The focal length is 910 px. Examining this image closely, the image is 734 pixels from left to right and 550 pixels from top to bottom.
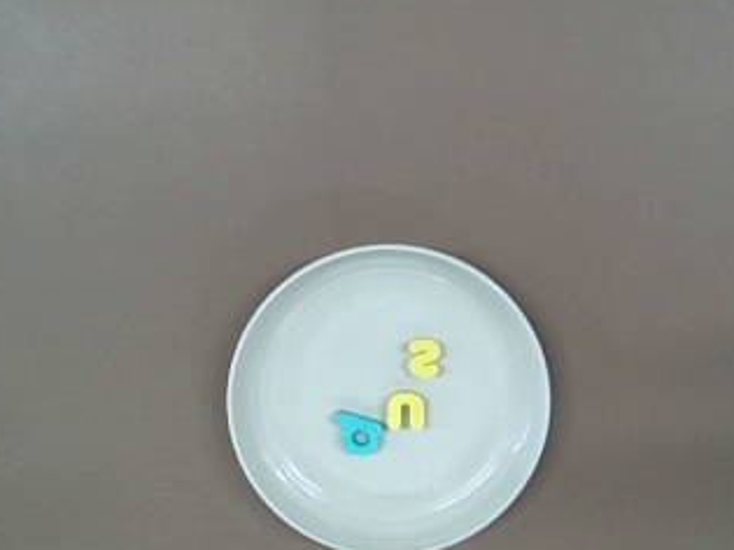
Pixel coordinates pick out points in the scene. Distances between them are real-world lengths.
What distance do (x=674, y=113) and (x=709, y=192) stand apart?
54 millimetres

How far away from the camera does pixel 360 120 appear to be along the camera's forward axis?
555 millimetres

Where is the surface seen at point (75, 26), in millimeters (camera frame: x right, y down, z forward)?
(-176, -151, 558)

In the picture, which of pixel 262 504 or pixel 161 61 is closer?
pixel 161 61

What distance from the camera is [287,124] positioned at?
1.831 ft

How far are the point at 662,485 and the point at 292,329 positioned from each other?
0.852 feet

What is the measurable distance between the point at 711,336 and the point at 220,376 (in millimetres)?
314

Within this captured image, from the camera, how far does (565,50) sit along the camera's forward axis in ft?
1.78

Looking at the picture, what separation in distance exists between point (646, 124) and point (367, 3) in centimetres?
18.6

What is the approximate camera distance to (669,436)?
57.0 cm

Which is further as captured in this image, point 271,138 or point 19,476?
point 19,476

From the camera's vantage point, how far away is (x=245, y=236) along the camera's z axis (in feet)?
1.87

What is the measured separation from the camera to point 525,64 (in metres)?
0.54

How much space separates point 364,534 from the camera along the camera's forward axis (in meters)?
0.58

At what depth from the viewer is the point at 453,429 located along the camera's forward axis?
0.57 meters

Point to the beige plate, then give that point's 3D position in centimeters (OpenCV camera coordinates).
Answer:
(488,462), at (7.8, 12.0, 57.1)

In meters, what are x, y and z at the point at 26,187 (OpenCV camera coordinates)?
(-0.211, -0.054, 0.573)
